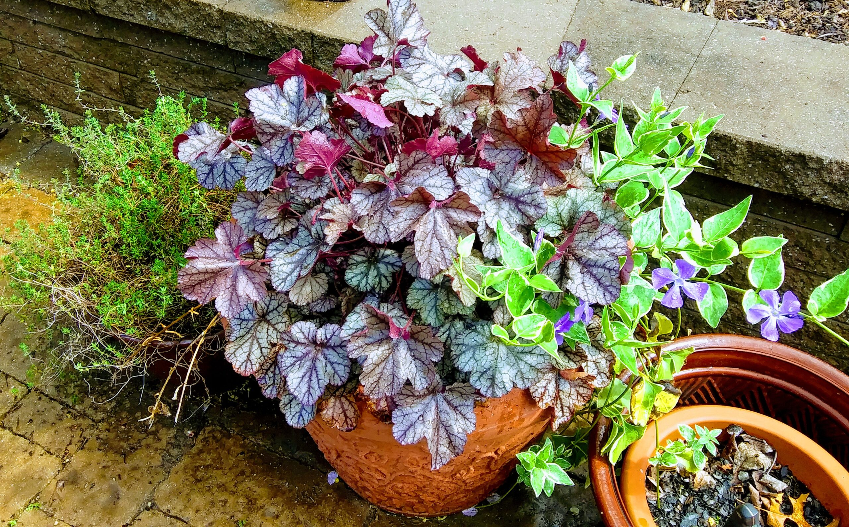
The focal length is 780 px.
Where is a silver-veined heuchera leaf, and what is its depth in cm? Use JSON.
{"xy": [393, 353], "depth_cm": 79.3}
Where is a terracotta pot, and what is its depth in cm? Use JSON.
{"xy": [412, 462], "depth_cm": 94.1}
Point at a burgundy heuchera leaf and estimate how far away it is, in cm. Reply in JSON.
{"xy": [536, 144], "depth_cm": 82.1}
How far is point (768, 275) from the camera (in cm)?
74.1
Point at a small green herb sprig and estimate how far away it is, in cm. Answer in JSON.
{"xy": [687, 450], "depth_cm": 91.6}
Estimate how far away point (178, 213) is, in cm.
119.8
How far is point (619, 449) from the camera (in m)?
0.901
